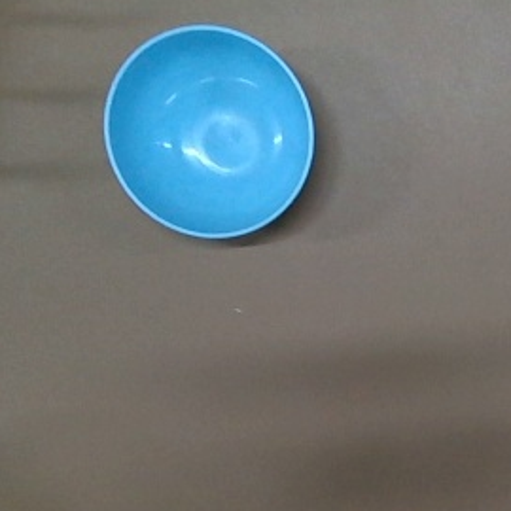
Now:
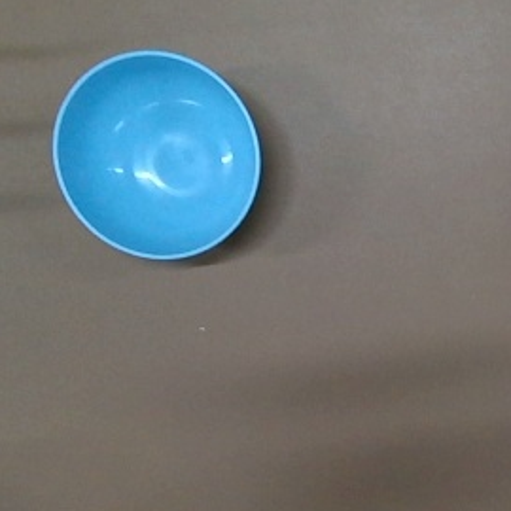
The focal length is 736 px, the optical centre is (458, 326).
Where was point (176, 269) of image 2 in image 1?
[218, 248]
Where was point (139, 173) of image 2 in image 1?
[186, 149]
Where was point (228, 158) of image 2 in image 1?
[278, 139]
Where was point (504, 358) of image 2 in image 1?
out of view
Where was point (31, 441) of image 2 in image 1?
[57, 414]
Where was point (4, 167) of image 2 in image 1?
[49, 134]
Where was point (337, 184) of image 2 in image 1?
[385, 172]
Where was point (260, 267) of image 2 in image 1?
[301, 251]
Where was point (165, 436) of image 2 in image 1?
[194, 416]
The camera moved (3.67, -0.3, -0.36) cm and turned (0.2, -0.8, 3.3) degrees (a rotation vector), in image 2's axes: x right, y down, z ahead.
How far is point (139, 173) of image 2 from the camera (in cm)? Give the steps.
Match in image 1: (186, 149)
Lens distortion: small
With the camera's turn undone = (186, 149) rotated by (-0.2, 0.8, -3.3) degrees = (188, 168)
Parallax in x = 188 - 139 = 49 px
Pixels from centre = 188 - 458 = -270 px
Depth = (focal length · move right - pixels from centre · move ahead) / parallax = (736 · 3.67 - (-270) · (-0.36)) / 49 = (2701.12 - 97.2) / 49 = 2603.92 / 49 = 53.1 cm
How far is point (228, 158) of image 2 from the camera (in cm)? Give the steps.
Match in image 1: (278, 139)
Lens distortion: small
With the camera's turn undone = (278, 139) rotated by (-0.2, 0.8, -3.3) degrees = (279, 153)
Parallax in x = 279 - 228 = 51 px
Pixels from centre = 279 - 458 = -179 px
Depth = (focal length · move right - pixels from centre · move ahead) / parallax = (736 · 3.67 - (-179) · (-0.36)) / 51 = (2701.12 - 64.44) / 51 = 2636.68 / 51 = 51.7 cm
